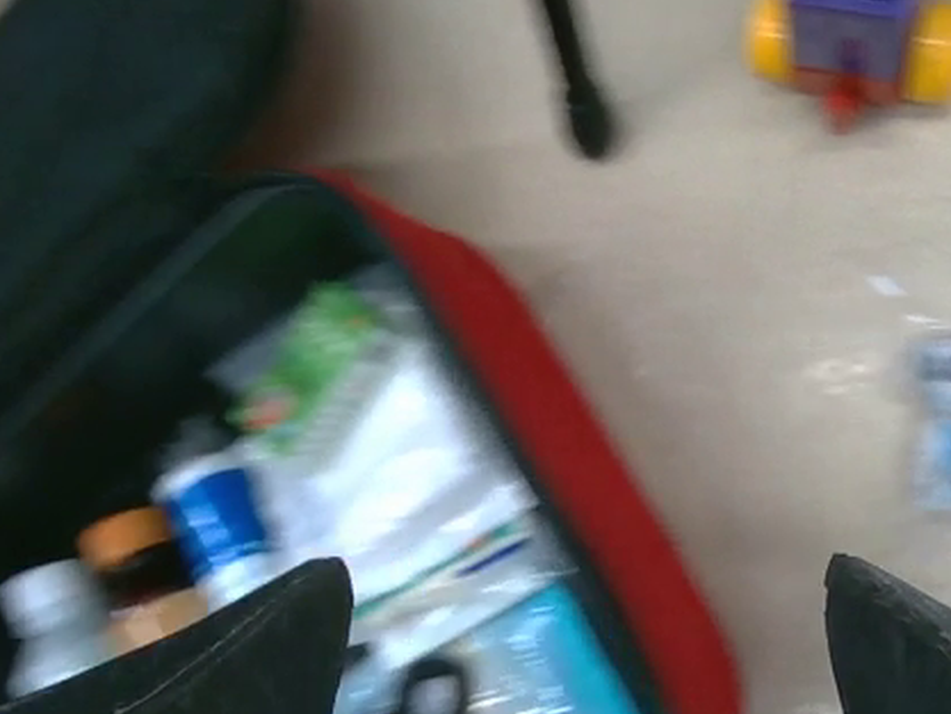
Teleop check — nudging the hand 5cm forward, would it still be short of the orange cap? Yep
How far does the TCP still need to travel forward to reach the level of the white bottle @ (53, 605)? About 9.6cm
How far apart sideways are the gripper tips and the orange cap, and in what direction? Left: 17.3cm
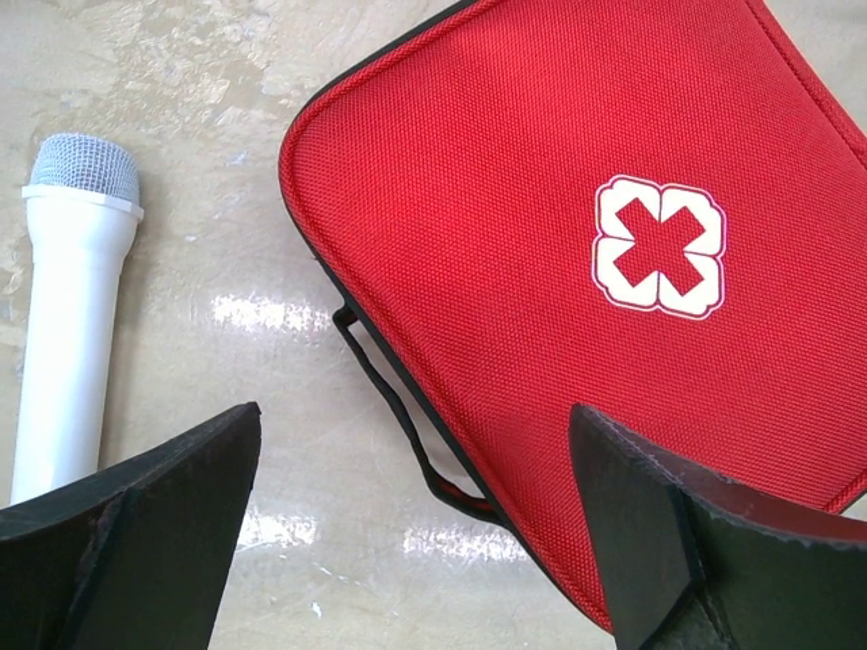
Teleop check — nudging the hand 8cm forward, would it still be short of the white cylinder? Yep
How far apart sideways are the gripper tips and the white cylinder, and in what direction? Left: 15.7cm
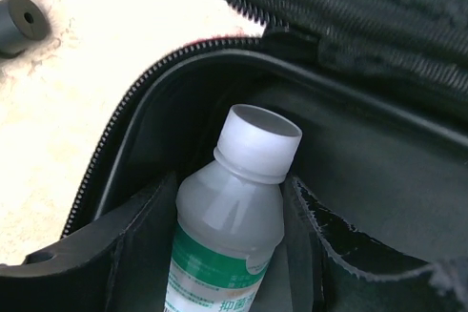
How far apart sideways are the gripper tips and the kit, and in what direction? Right: 7.5cm
